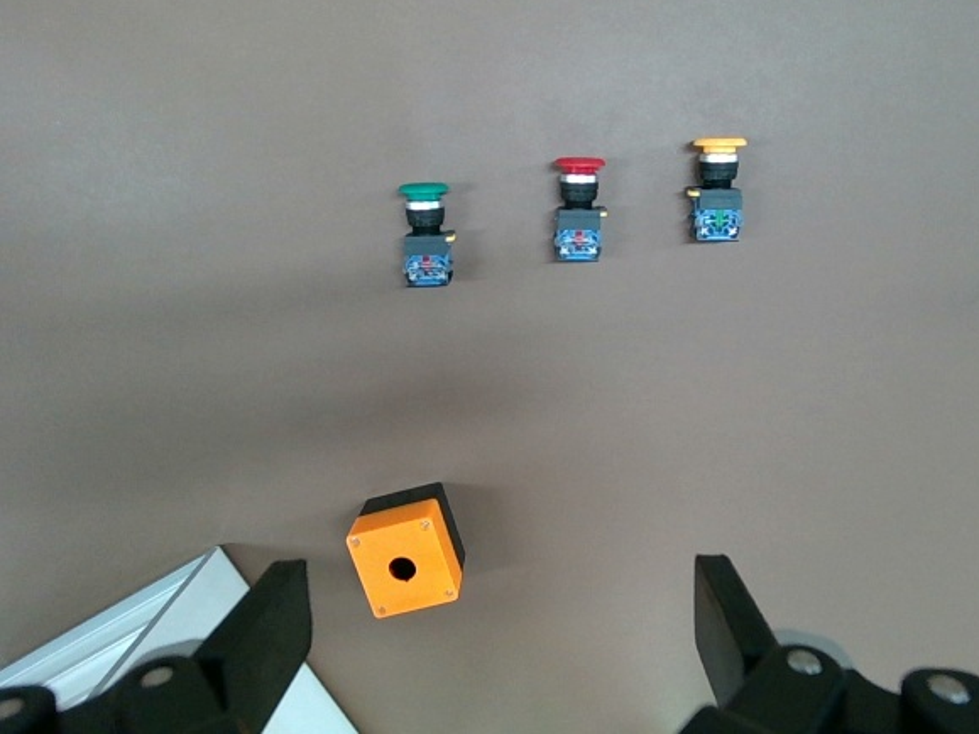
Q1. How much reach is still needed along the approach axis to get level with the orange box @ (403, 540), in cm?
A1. ~33.9 cm

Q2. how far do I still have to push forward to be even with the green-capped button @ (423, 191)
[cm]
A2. ~34.2 cm

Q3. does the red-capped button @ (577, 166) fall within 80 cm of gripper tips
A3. yep

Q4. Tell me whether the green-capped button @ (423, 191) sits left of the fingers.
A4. yep

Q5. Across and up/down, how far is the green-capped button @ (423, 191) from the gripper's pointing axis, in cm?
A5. 7.7 cm to the left, then 12.5 cm up

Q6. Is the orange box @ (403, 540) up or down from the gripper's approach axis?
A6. down

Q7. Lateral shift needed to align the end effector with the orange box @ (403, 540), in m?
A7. 0.098 m to the left

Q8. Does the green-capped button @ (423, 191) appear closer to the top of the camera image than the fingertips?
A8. yep

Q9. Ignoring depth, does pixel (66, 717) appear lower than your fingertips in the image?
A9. yep

